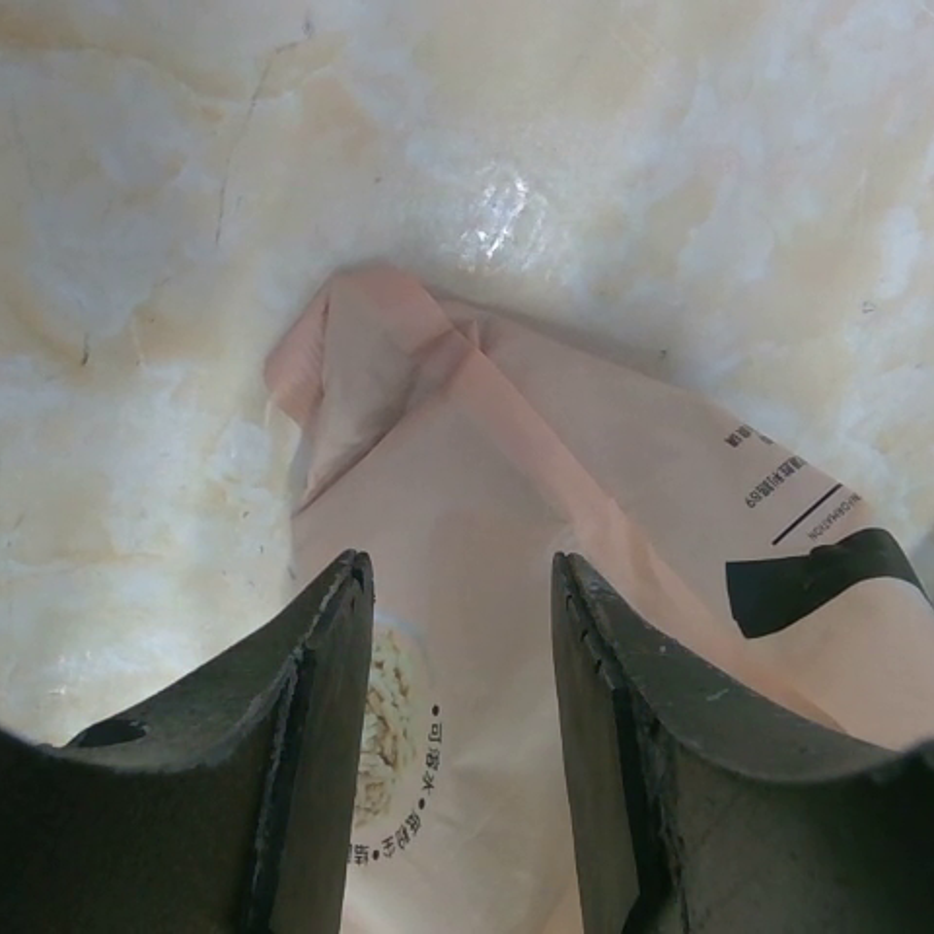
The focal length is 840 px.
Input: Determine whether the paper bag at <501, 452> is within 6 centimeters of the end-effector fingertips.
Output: Yes.
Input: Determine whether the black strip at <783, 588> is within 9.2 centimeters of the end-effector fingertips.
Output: Yes.
